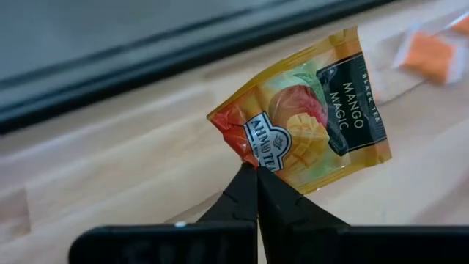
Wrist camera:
Looking at the yellow-orange mango tea sachet, how wide is it? Measure in inches.
Answer:
2.9 inches
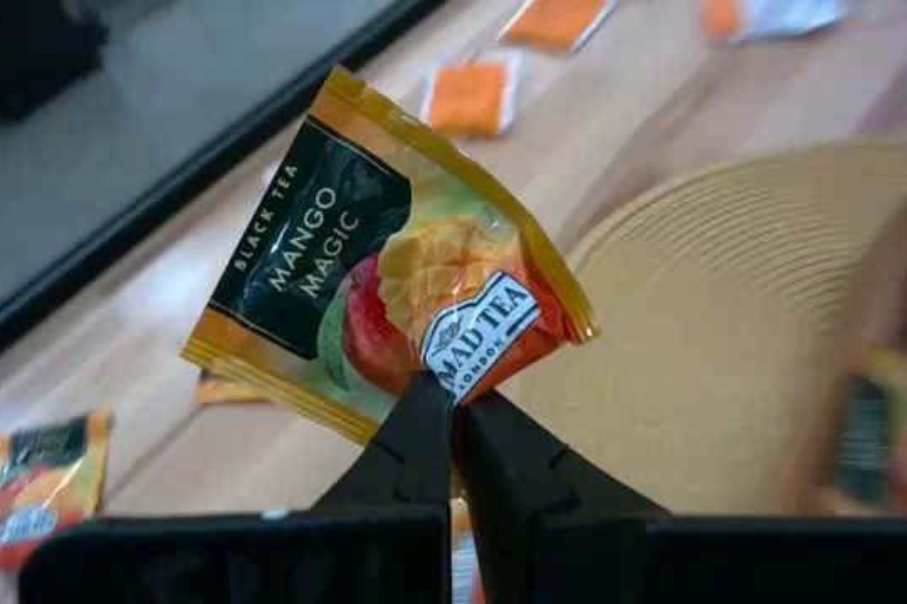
Looking at the yellow-orange tea sachet, how wide is it? Measure in inches.
Answer:
2.4 inches
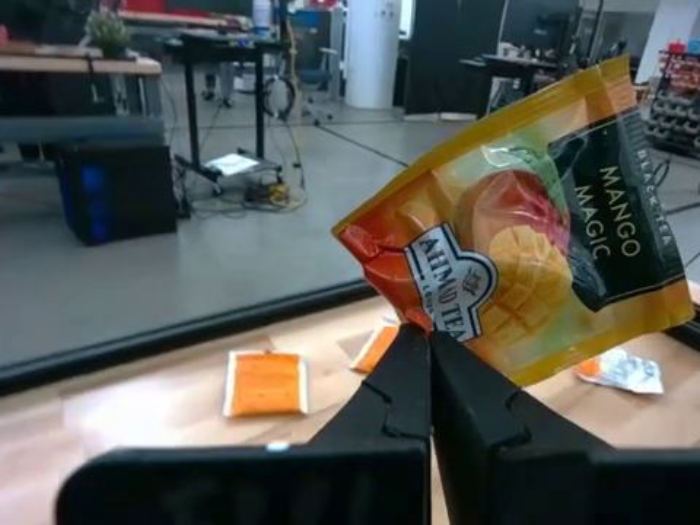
Looking at the yellow-orange mango sachet, how wide is it? Measure in inches.
Answer:
2.9 inches
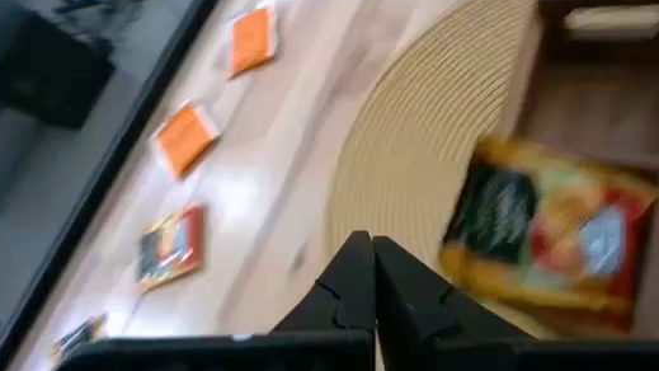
Looking at the green-and-yellow packet, how wide is it? Measure in inches.
Answer:
3.0 inches
